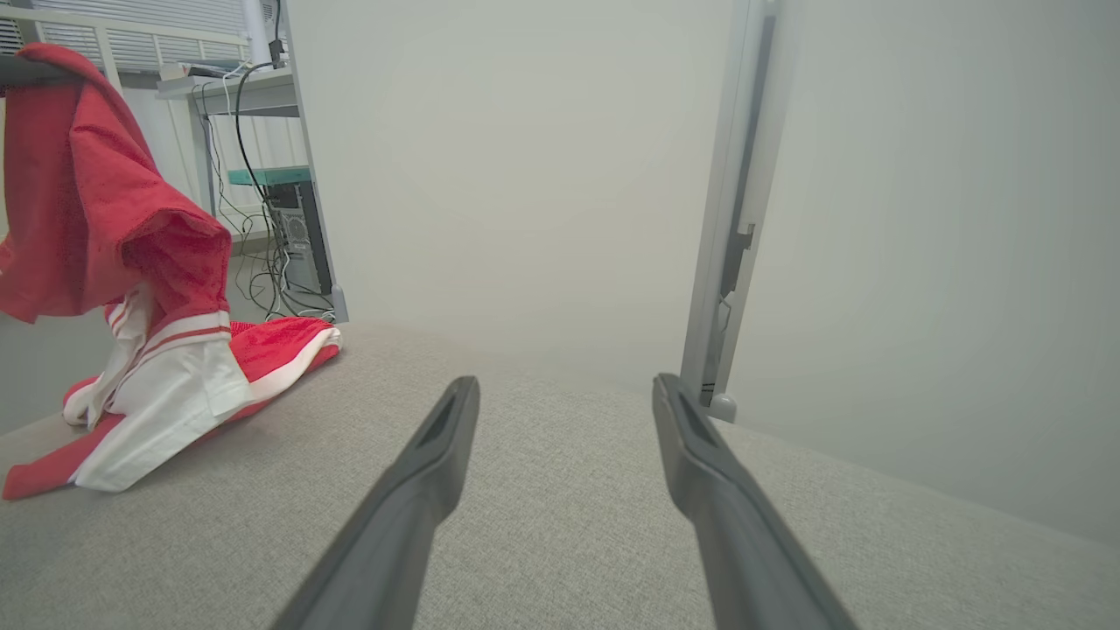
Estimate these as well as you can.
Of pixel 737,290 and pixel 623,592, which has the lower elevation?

Pixel 623,592.

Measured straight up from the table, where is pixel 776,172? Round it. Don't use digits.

Nine inches.

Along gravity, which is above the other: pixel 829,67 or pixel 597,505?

Pixel 829,67.

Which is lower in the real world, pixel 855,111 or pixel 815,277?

Pixel 815,277.

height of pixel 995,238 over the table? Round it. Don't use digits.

Seven inches.

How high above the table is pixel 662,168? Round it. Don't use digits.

Nine inches.

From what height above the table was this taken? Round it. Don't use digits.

Eight inches.

